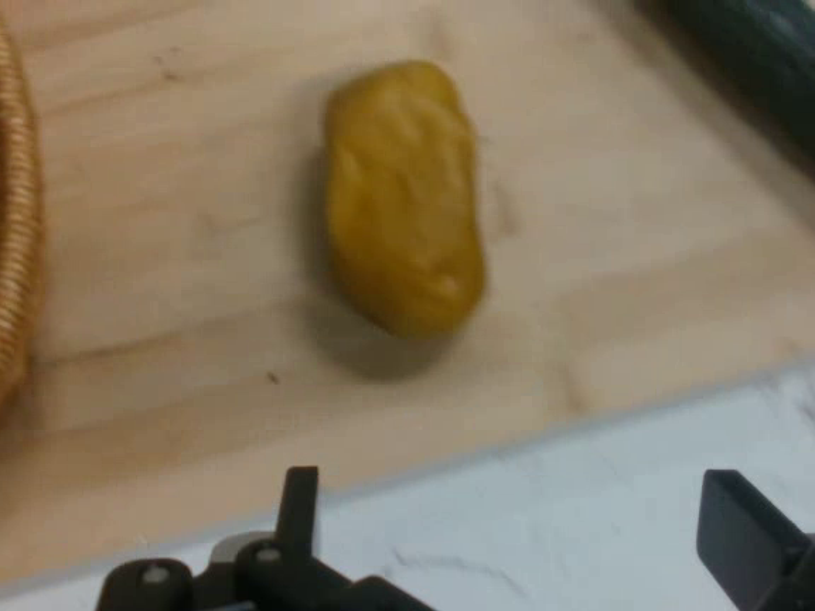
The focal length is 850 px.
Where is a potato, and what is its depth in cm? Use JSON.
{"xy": [405, 241], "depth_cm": 27.7}
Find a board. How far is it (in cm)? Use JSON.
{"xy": [203, 364], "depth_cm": 31.0}
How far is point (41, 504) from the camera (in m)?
0.304
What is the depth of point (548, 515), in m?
0.297
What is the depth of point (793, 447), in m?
0.301
